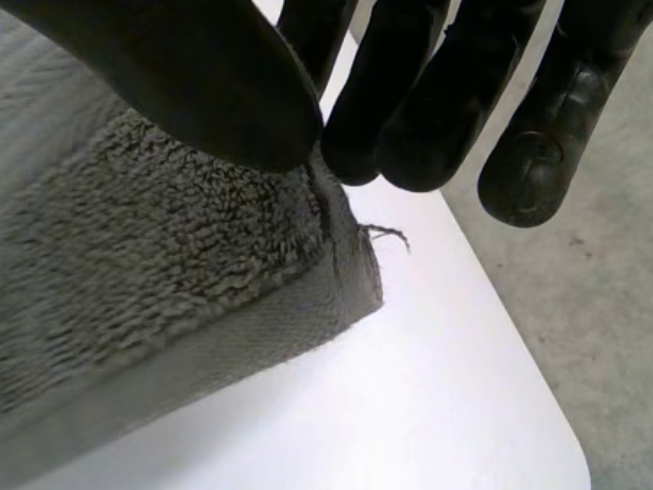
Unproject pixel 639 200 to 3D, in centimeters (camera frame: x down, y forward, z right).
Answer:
(-4.5, 56.4, 31.7)

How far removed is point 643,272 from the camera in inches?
22.61

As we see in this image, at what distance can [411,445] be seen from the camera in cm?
40.5

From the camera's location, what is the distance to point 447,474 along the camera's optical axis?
16.75 inches

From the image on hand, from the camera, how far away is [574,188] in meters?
0.595

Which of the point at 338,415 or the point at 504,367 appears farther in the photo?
the point at 504,367

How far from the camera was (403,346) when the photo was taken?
474 mm

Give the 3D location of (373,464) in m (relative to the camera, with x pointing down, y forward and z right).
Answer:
(0.140, 0.367, 0.030)

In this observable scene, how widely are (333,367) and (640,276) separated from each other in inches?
14.96

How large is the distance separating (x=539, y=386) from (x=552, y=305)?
92 mm

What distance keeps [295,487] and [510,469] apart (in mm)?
276

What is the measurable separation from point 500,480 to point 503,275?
24.4cm

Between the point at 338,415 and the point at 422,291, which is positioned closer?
the point at 338,415

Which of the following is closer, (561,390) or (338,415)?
(338,415)

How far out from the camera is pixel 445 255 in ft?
2.018

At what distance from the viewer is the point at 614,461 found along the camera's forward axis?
62.7 centimetres

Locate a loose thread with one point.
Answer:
(386, 233)

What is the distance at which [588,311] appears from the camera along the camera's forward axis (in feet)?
2.006
